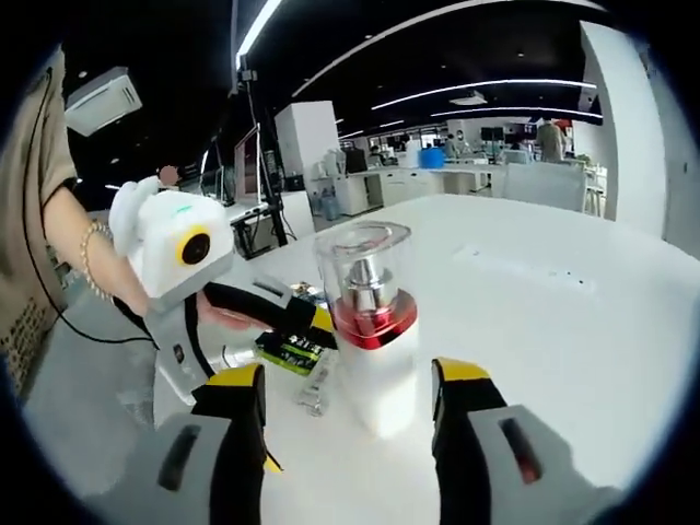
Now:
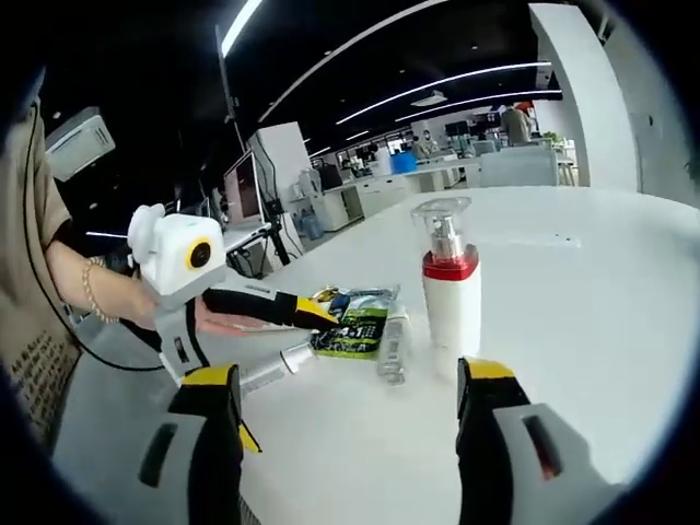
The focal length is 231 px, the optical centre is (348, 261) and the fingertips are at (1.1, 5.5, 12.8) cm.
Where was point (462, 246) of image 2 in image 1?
[387, 297]
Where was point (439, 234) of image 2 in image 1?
[352, 280]
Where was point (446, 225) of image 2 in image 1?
[366, 268]
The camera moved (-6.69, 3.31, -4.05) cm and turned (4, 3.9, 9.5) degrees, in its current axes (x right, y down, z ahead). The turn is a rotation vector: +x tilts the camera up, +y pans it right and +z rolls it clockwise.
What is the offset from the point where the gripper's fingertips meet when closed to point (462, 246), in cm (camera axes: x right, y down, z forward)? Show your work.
In image 1: (387, 297)
Lens distortion: too large to triangulate
Estimated depth ≈ 14.1 cm
Right of the camera ≈ 7.6 cm
Down from the camera ≈ -1.0 cm
From the fingertips = (right, down, depth) − fingertips = (7.6, -1.0, 14.1) − (1.1, 5.5, 12.8) = (6.5, -6.5, 1.3) cm
If I closed now, would that point be between the fingertips? no
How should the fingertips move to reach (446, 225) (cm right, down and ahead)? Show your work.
In image 1: (366, 268)
Lens distortion: too large to triangulate
Estimated depth ≈ 13.9 cm
Right of the camera ≈ 6.4 cm
Down from the camera ≈ -2.3 cm
From the fingertips = (right, down, depth) − fingertips = (6.4, -2.3, 13.9) − (1.1, 5.5, 12.8) = (5.3, -7.8, 1.1) cm
If I closed now, would that point be between the fingertips? no
